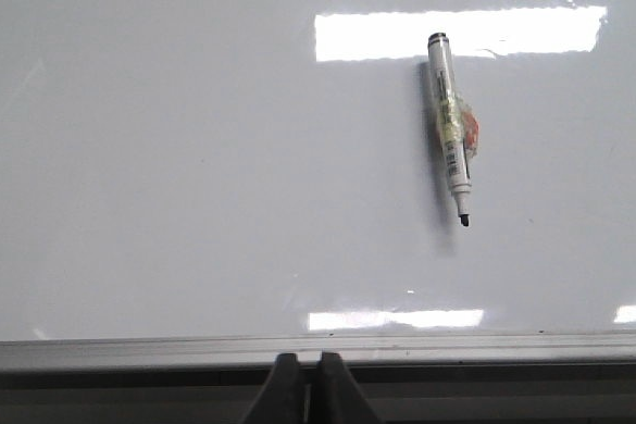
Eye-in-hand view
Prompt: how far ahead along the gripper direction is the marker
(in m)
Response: 0.262 m.

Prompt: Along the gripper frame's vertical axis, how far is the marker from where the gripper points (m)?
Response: Up 0.024 m.

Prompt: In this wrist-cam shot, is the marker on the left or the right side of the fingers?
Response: Right.

